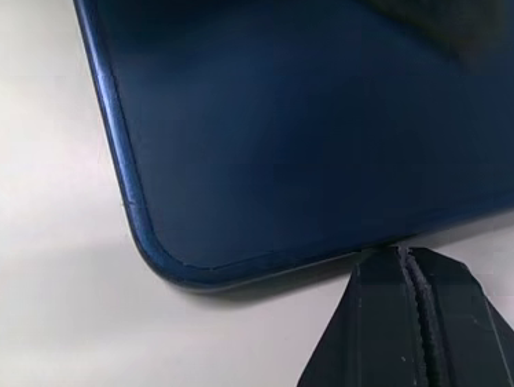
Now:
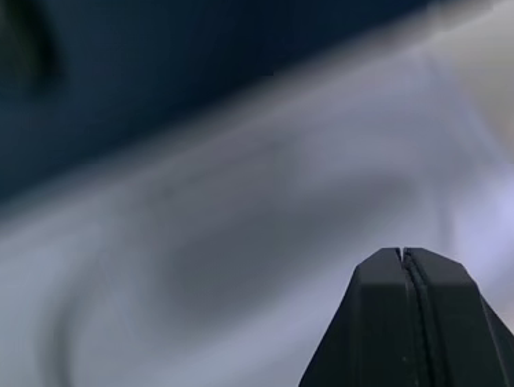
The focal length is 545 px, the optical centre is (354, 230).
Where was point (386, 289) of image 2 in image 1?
on the gripper
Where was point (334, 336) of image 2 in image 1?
on the gripper
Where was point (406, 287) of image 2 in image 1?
on the gripper
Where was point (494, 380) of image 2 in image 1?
on the gripper
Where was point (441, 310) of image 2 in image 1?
on the gripper
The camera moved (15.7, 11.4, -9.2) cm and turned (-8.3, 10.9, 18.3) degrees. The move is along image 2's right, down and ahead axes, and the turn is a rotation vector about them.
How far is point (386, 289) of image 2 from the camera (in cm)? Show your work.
Same point in image 1: it moves with the camera, so can't triangulate
Depth: about 7.5 cm
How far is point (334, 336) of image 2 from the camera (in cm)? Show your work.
Same point in image 1: it moves with the camera, so can't triangulate
Depth: about 7.0 cm
